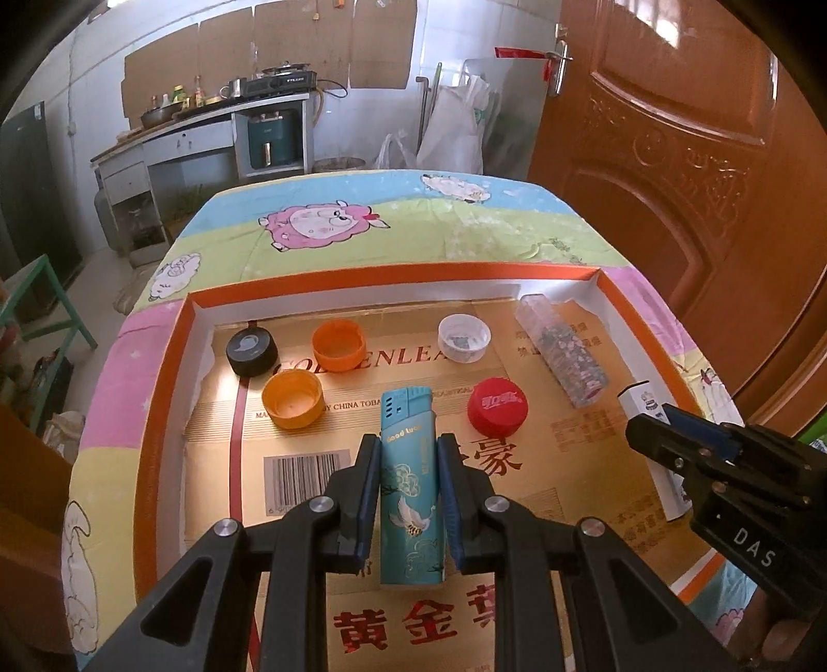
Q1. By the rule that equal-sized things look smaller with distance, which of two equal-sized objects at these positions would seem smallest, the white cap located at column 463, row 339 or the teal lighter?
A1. the white cap

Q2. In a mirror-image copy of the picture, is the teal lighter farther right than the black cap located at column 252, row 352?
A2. no

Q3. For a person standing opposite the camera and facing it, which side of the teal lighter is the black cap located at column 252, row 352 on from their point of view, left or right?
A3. right

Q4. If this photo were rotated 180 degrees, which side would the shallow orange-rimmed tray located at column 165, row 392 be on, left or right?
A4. right

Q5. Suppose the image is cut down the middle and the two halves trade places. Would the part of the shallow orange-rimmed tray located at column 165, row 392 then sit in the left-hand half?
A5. no

